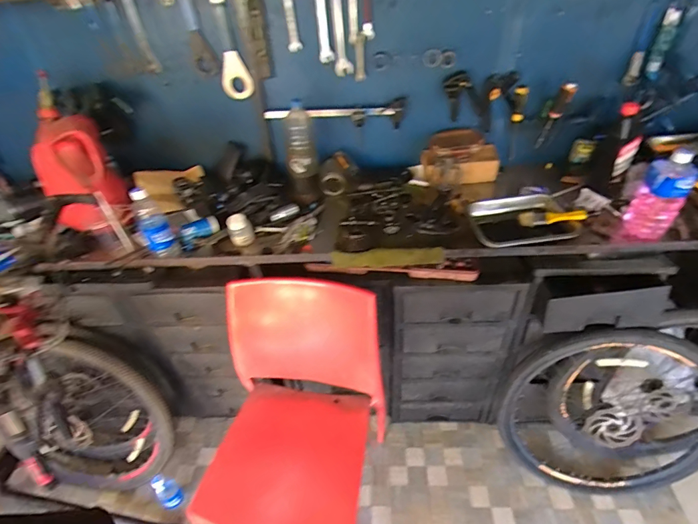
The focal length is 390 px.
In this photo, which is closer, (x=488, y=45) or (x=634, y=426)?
(x=488, y=45)

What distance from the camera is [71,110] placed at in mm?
1082

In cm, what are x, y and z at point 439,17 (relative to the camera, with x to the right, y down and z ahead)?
(23.5, -63.6, 100.9)

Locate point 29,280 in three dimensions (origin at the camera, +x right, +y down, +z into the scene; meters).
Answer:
(-0.553, 0.032, 0.672)

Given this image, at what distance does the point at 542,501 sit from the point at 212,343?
1.23 m

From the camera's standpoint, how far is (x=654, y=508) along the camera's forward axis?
1256mm

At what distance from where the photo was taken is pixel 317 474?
1007mm

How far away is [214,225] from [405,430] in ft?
3.49

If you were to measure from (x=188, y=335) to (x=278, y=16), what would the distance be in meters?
0.98

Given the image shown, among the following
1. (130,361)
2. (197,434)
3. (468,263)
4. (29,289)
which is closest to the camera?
(29,289)

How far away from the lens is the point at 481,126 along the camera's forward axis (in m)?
1.17

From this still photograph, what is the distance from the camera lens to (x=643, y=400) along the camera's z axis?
122.6cm

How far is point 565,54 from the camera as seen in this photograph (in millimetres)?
1068

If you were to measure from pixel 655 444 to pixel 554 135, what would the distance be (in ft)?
3.71

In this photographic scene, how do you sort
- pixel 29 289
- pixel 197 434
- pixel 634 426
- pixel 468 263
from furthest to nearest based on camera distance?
1. pixel 197 434
2. pixel 634 426
3. pixel 468 263
4. pixel 29 289

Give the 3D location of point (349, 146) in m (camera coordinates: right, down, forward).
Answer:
(0.001, -0.357, 1.204)

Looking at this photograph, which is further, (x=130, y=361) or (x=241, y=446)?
(x=130, y=361)

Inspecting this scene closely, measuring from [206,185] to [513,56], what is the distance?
3.186 ft

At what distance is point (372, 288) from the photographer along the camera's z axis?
1105 millimetres

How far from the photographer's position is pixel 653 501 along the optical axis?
1.27 metres

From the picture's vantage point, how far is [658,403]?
1.20 m

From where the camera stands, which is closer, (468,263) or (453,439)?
(468,263)

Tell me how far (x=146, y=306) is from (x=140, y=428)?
0.53 m
